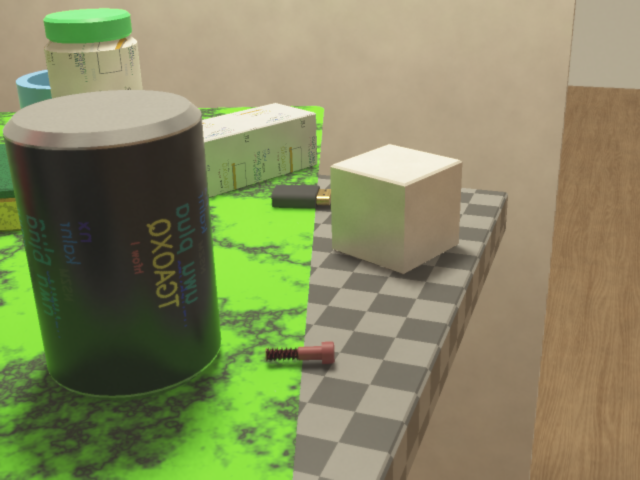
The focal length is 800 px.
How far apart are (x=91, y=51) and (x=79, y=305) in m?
0.261

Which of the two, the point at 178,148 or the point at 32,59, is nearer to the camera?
the point at 178,148

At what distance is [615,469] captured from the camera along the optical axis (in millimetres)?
1579

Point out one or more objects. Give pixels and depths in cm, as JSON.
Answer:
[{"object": "bolt", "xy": [304, 353], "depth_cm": 33.5}, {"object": "can", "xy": [117, 239], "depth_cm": 28.7}]

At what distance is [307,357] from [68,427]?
0.323ft

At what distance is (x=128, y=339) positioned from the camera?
0.303 m

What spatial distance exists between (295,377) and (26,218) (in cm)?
12.3

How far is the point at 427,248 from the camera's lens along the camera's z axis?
426 mm

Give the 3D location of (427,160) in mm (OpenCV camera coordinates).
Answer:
(58, -43, 430)

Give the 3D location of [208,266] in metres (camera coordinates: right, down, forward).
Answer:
(-0.045, 0.011, 0.322)

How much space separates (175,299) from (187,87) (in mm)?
727

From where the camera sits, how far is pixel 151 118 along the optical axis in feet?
0.951

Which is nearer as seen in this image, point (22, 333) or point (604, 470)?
point (22, 333)

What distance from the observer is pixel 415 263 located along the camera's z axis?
0.421 metres

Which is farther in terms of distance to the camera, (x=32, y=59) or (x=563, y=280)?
(x=563, y=280)

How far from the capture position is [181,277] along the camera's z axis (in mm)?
306

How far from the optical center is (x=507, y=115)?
0.868 metres

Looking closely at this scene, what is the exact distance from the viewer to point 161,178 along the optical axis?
287mm
